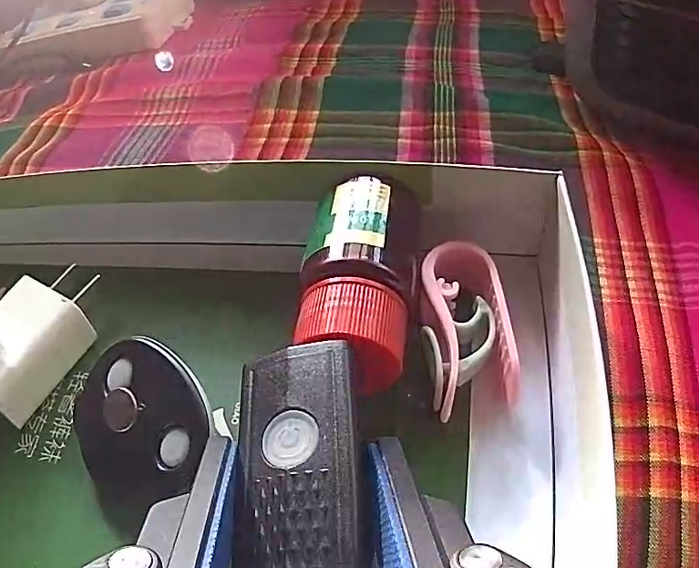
Q1. Estimate the true distance between the white plug adapter seen at x=28, y=348 and the black disc seen at x=138, y=422. (Unit: centimetres) Digits only.
A1. 4.9

Q2. The white plug adapter seen at x=28, y=348 — depth? (Unit: centimetres) Digits only.
A2. 14.1

Q3. Is the black flashlight seen at x=297, y=477 set back farther from the camera than the shallow box seen at x=539, y=211?
A3. no

